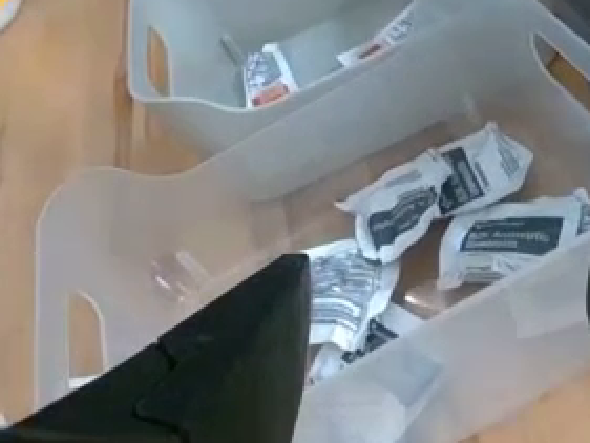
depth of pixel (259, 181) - 12.3 in.
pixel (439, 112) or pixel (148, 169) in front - Pixel (439, 112).
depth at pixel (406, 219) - 10.4 in.
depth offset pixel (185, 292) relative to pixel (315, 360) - 2.8 in.
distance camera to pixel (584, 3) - 9.5 in.
